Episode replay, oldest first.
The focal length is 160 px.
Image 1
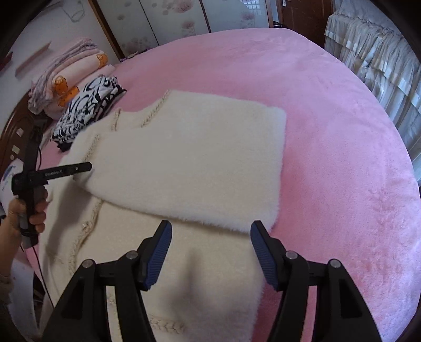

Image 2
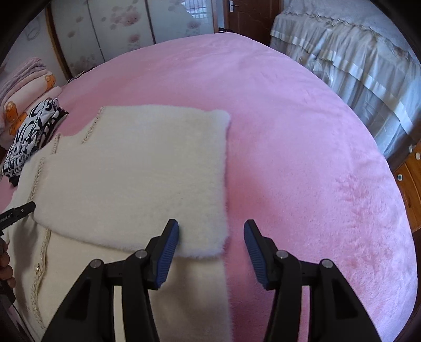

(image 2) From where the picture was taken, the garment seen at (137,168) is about 0.174 metres away.
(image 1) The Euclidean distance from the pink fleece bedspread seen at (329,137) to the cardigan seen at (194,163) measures 0.200 metres.
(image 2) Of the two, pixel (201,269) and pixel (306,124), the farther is pixel (306,124).
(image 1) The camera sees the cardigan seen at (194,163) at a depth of 0.209 metres.
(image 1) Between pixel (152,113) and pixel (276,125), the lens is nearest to pixel (276,125).
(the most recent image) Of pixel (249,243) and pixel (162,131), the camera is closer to pixel (249,243).
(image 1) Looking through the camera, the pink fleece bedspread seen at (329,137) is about 0.182 metres away.
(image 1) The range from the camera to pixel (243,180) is 0.179 metres.
